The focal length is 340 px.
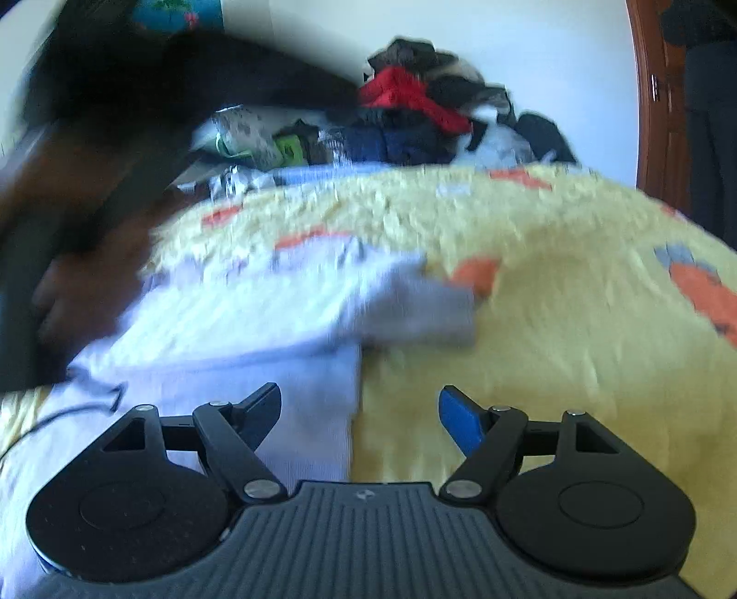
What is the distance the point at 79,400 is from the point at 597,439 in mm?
343

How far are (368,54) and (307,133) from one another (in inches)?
31.30

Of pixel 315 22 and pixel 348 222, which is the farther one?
pixel 315 22

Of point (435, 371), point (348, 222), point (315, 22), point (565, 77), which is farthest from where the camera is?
point (315, 22)

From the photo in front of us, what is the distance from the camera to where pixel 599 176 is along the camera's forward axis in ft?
1.812

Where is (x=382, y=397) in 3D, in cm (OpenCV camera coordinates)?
(1.1, 5.2, 19.5)

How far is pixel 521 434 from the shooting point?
78mm

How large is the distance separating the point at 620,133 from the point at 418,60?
46.53 inches

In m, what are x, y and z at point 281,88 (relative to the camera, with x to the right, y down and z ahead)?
(-0.033, -0.088, 0.115)

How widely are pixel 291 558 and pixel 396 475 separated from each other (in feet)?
0.401

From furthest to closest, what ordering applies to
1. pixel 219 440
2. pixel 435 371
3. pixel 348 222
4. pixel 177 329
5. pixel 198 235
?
pixel 198 235 > pixel 348 222 > pixel 177 329 > pixel 435 371 > pixel 219 440

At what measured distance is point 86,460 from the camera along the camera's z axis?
0.050 metres

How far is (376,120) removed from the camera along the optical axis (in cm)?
137.8

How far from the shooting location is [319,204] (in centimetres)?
57.2

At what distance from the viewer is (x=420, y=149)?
1.407m

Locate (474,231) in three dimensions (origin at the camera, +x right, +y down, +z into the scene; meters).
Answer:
(0.130, -0.090, 0.383)

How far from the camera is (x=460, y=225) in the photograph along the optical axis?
0.405 m

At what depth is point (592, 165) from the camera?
150.4 centimetres

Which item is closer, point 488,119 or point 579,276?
point 579,276

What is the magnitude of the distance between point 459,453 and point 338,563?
131mm

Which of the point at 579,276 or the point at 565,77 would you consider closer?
the point at 579,276

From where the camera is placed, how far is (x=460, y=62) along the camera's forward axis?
1.522 m

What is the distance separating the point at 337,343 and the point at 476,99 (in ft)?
5.509
